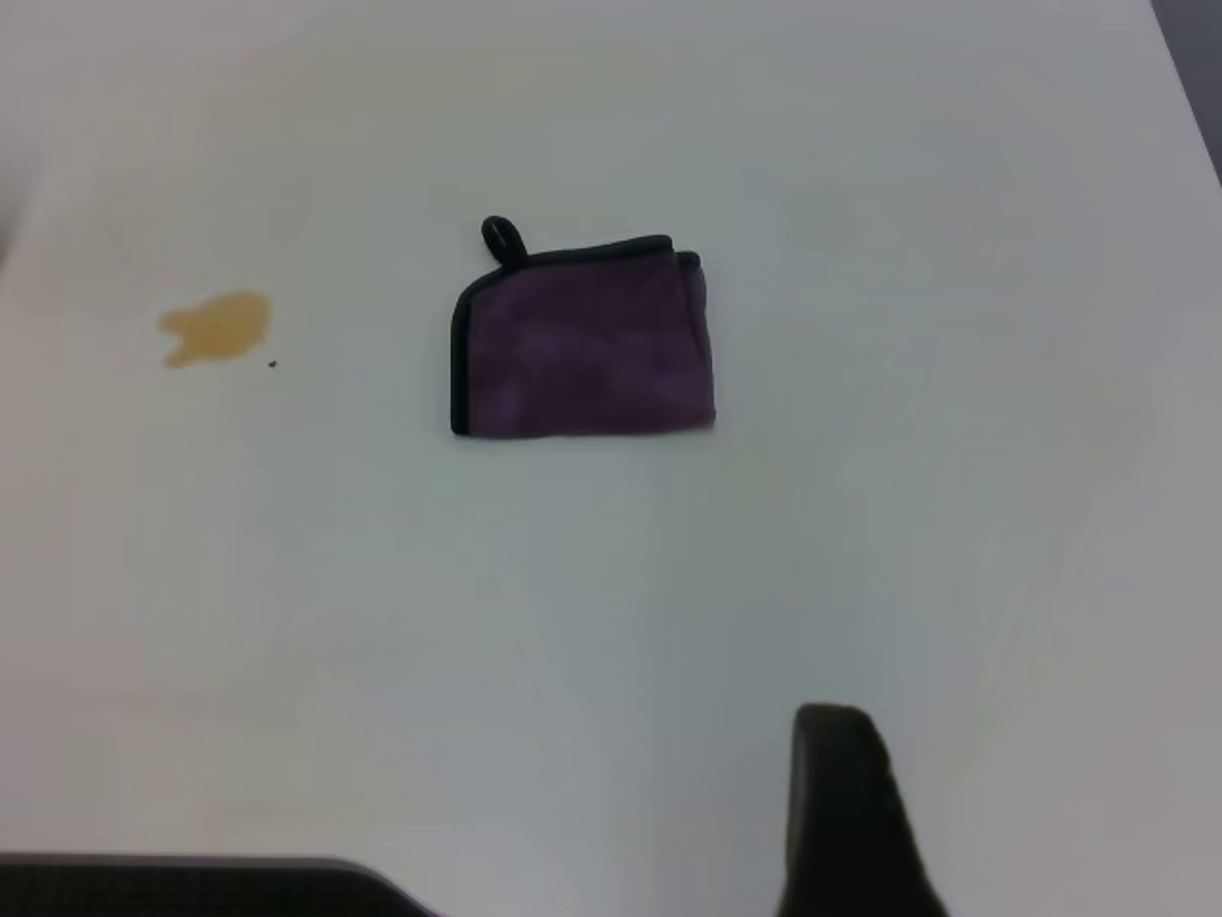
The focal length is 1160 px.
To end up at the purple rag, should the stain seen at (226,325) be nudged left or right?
Right
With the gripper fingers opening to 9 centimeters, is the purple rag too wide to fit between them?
Yes
